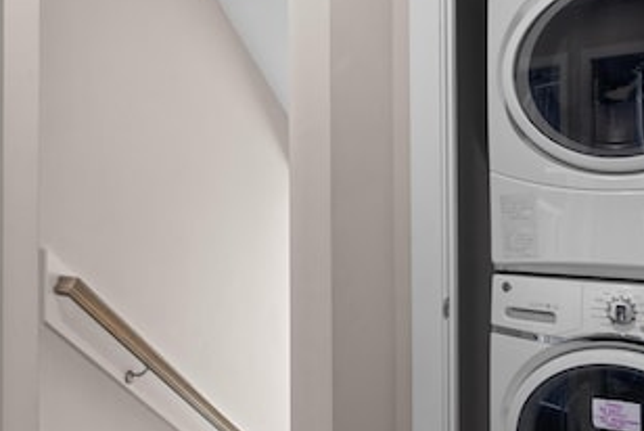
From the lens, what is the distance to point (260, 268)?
3.33 meters

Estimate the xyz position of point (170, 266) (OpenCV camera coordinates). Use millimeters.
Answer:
(-629, 208, 2676)

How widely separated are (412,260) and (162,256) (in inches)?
49.0

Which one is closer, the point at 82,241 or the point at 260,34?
the point at 82,241

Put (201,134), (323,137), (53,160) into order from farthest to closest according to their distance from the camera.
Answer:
(201,134), (53,160), (323,137)

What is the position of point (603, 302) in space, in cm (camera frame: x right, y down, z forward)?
(68, 21, 161)

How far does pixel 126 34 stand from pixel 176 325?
3.90ft

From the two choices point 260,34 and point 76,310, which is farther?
point 260,34

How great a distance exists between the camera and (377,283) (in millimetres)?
1746

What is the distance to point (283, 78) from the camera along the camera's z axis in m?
3.37

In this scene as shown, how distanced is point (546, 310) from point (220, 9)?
2.06m

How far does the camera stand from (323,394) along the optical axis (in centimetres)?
156

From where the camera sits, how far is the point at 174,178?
2703 millimetres

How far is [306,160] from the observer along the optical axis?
1.57m

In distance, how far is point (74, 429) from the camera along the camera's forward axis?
86.6 inches

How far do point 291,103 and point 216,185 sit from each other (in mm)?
1468

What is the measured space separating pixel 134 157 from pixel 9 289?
2.14ft

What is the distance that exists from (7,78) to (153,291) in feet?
3.16

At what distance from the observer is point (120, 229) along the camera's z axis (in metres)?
2.41

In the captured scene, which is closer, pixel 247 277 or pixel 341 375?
pixel 341 375

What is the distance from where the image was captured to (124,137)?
2.42 m

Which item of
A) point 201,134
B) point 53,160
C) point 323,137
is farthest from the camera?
point 201,134

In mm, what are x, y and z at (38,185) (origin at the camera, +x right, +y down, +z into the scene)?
(-914, -100, 2057)
